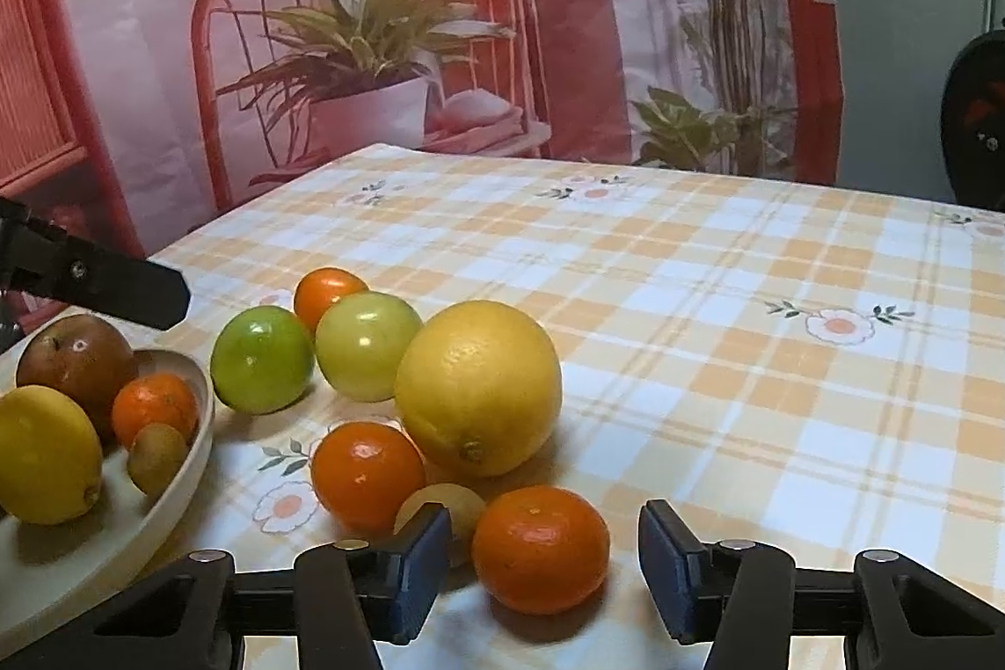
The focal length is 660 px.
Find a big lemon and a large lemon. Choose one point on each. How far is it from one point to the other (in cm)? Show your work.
Big lemon: at (40, 447), depth: about 19.4 cm
Large lemon: at (479, 375), depth: about 19.6 cm
Gap in the image plane: about 17.5 cm
Depth gap = 19.6 - 19.4 = 0.2 cm
Straight-line distance = sqrt(gap in the image plane^2 + depth gap^2) = sqrt(17.5^2 + 0.2^2) = 17.5 cm
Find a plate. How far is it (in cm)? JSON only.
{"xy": [30, 578], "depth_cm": 19.3}
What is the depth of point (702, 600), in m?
0.095
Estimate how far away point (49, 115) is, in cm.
54.7
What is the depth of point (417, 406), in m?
0.200
